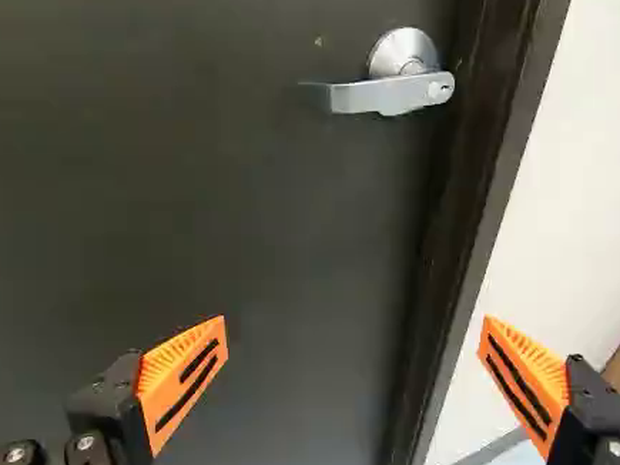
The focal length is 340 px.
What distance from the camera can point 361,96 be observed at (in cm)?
28.7

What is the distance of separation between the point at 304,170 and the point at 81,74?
0.647ft

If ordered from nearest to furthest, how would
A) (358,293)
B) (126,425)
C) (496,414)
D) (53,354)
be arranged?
(126,425), (53,354), (358,293), (496,414)

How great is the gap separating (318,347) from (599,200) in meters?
0.474

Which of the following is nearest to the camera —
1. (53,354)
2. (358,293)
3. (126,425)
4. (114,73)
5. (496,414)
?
(126,425)

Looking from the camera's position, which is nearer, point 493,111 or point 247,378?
point 493,111

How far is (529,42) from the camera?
0.961ft

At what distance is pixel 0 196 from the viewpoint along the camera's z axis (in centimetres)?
29.8

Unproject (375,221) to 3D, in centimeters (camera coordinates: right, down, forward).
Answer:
(8.6, -1.4, 44.0)

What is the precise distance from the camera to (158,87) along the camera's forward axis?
0.297m

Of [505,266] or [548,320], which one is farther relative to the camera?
[548,320]

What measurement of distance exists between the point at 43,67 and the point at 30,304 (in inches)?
8.50

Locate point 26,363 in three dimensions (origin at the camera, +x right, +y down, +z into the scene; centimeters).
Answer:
(-29.1, 13.5, 37.1)

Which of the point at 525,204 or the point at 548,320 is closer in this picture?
the point at 525,204

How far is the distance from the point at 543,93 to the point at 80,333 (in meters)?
0.543

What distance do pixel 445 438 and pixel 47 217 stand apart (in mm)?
790

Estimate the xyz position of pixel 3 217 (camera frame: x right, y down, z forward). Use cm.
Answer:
(-25.3, -1.2, 30.5)

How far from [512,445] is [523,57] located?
998 mm

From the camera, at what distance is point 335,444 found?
26.73 inches

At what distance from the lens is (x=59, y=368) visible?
1.268ft

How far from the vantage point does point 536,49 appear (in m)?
0.296

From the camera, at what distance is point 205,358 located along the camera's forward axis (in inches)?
6.78

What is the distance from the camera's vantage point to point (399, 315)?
552 millimetres
